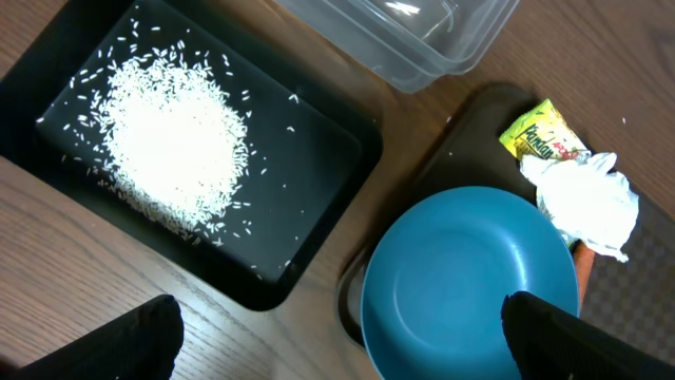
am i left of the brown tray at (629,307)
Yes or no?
Yes

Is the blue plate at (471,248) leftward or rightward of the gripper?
right

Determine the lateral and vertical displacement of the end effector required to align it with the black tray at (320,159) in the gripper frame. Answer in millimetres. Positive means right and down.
-19, 45

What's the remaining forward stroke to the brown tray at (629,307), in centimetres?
20.5

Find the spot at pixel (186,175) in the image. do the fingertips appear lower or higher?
Lower

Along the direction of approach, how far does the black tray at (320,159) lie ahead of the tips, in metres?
0.234

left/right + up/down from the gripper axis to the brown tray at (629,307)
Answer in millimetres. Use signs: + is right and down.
314, 204

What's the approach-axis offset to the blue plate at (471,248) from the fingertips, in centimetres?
21.0

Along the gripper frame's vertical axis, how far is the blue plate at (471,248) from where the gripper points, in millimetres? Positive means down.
129

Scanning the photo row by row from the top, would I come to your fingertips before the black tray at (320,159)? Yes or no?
No

